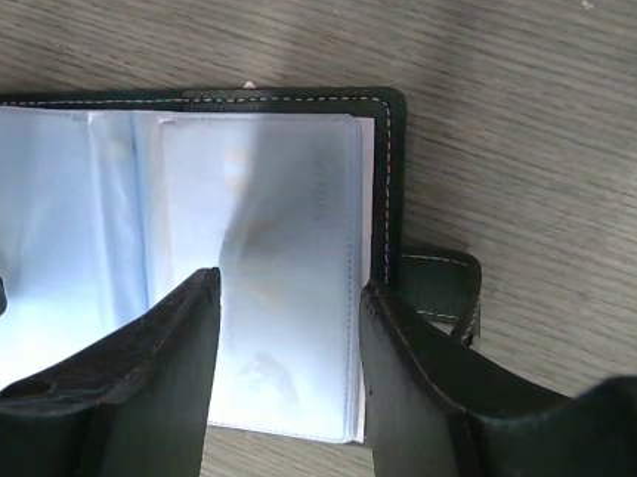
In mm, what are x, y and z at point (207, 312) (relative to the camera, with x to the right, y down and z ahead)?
(-25, 16, 129)

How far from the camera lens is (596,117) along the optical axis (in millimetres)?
134

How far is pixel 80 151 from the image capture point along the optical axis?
6.18 inches

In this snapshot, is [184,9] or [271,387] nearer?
[184,9]

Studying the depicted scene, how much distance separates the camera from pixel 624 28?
0.415 ft

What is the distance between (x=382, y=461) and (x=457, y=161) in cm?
7.3

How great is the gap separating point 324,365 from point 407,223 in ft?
0.15

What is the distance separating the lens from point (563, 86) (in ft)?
0.44

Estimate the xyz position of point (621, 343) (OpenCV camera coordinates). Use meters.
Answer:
(0.077, 0.027, 0.150)

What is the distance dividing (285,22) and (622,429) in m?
0.13

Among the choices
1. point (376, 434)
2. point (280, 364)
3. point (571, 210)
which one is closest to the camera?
point (376, 434)

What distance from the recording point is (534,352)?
6.13 inches

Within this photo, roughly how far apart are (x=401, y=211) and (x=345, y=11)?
51 mm

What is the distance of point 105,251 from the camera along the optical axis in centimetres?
16.5

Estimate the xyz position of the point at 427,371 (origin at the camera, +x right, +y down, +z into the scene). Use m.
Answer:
(0.016, 0.020, 0.087)

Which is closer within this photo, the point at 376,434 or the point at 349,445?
the point at 376,434

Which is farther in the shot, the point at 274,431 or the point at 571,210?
the point at 274,431

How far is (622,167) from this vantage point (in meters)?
0.14

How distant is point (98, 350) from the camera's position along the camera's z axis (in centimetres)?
9.3

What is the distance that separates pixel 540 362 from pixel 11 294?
0.514 ft

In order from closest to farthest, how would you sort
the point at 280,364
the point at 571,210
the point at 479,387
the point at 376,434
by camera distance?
the point at 479,387, the point at 376,434, the point at 571,210, the point at 280,364

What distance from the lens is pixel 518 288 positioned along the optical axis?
151mm

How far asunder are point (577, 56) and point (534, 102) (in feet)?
0.04
